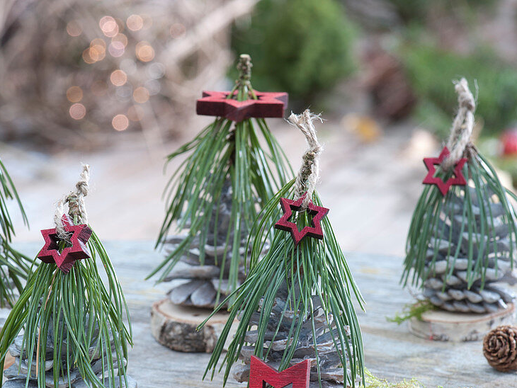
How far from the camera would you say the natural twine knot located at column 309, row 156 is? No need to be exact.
45 cm

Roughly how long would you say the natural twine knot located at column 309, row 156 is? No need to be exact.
4 cm

